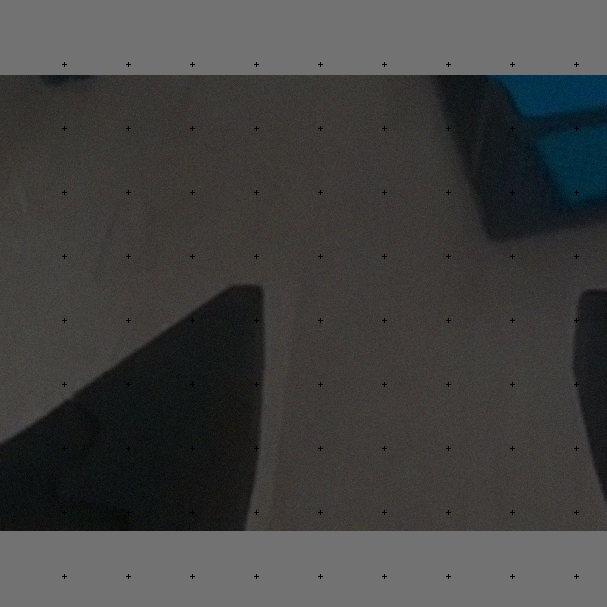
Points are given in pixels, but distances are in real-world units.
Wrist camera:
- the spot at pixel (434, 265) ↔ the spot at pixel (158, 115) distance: 105mm
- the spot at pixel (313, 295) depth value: 261mm
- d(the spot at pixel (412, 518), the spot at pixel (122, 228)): 120mm
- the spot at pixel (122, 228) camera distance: 277mm
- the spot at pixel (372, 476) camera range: 233mm
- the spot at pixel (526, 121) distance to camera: 230mm
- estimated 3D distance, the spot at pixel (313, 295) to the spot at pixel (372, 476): 54mm
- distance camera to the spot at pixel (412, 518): 227mm
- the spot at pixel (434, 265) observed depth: 264mm
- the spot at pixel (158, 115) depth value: 300mm
